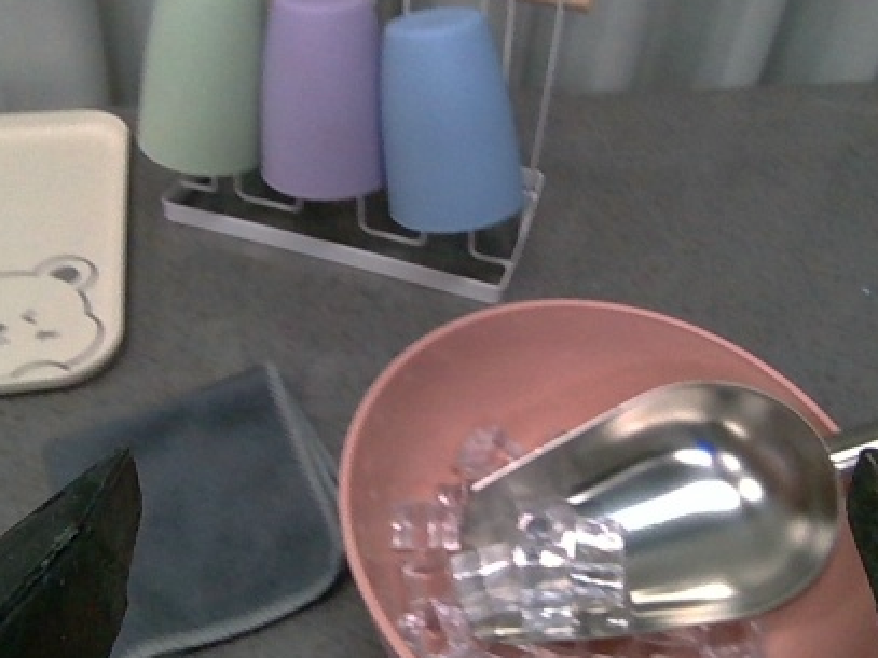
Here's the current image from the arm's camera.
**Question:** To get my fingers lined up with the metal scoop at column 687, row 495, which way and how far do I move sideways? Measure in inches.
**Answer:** right: 4.0 in

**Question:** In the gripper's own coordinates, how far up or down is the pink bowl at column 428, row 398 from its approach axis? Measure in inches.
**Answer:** down: 6.4 in

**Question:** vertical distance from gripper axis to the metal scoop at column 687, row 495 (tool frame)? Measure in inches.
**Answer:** down: 6.9 in

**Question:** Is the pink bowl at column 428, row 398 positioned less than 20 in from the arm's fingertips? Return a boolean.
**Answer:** true

